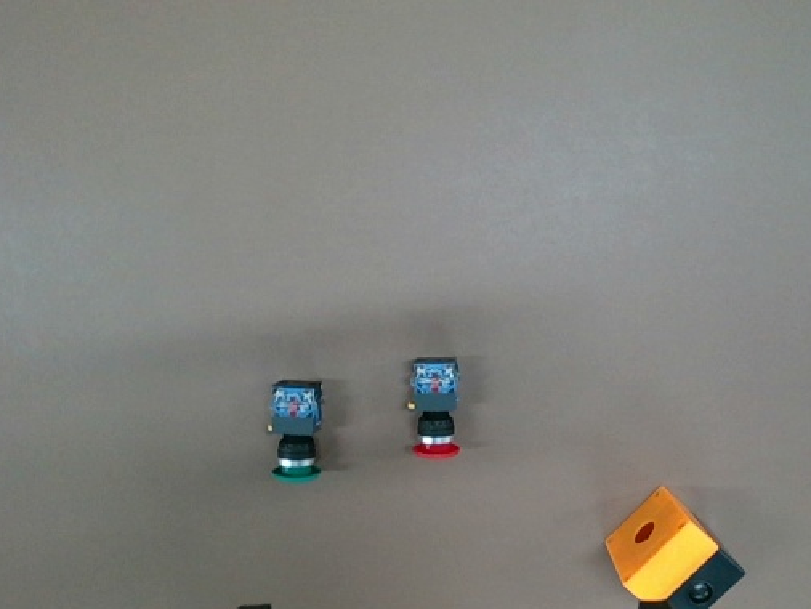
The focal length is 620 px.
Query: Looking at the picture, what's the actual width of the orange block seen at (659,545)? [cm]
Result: My estimate is 7.5 centimeters.
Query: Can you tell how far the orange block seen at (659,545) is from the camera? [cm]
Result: Around 47.1 centimeters.
